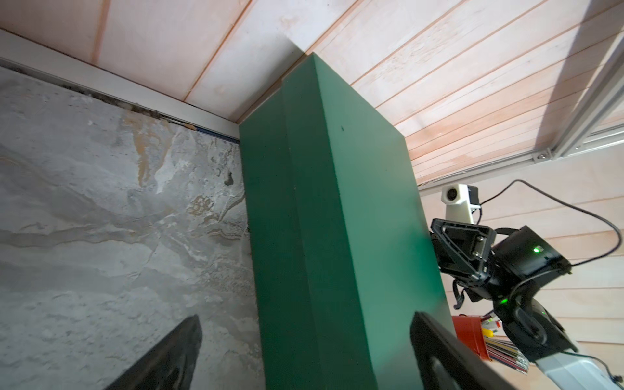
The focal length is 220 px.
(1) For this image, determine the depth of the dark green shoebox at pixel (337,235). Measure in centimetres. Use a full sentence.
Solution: In camera coordinates, the dark green shoebox at pixel (337,235) has a depth of 15.4cm.
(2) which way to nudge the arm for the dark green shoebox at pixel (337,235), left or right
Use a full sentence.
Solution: To grasp the dark green shoebox at pixel (337,235), the jaws have to slide right.
